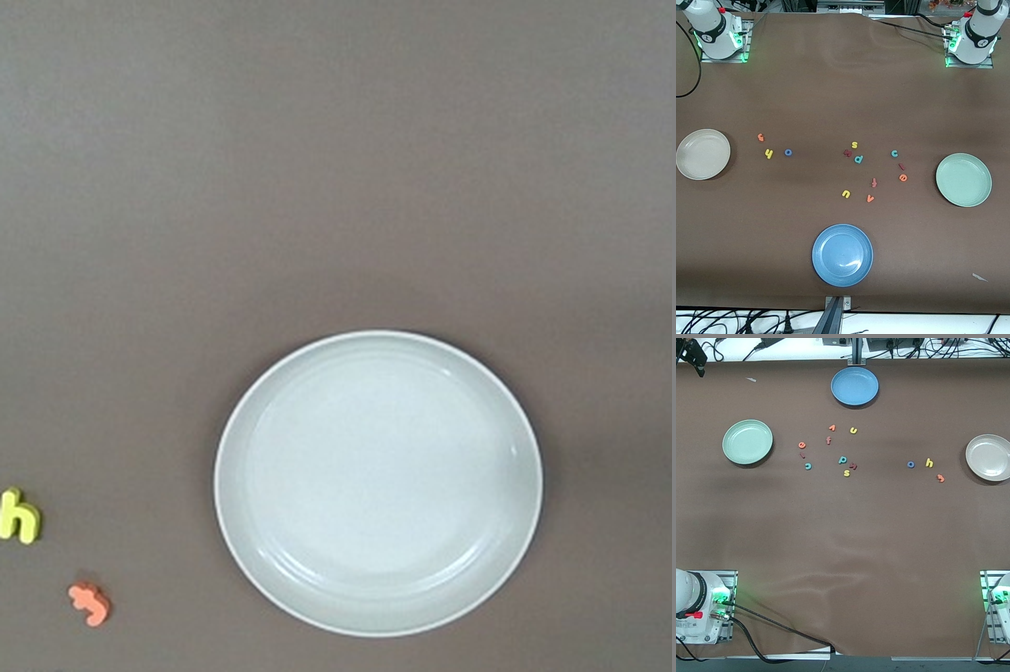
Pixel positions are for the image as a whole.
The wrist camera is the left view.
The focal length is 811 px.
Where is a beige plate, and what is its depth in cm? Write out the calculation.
Position in the image: (376, 484)
Edge pixels: (214, 484), (542, 484)
Apparent size = 542 - 214 = 328 px
Physical size ≈ 19.9 cm
Depth = focal length · physical size / apparent size = 811 · 19.9 / 328 = 49.2 cm
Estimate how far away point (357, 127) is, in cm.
45.4
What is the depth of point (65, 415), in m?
0.50
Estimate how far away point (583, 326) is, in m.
0.48
